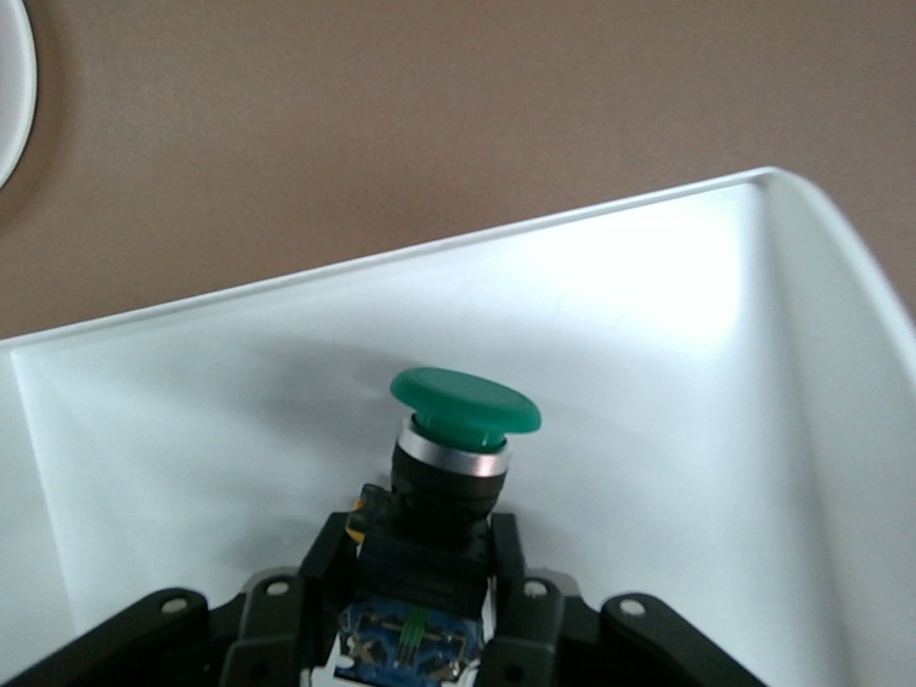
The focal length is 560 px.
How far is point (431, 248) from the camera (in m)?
0.229
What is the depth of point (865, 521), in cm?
17.9
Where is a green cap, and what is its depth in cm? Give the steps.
Position in the image: (465, 411)
Edge pixels: (393, 394), (536, 429)
Apparent size = √((536 − 393)² + (429 − 394)²) = 147 px
Real size ≈ 3.7 cm
Depth = focal length × real size ÷ apparent size = 560 × 3.7 ÷ 147 = 14.1 cm
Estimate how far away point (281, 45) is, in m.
0.240
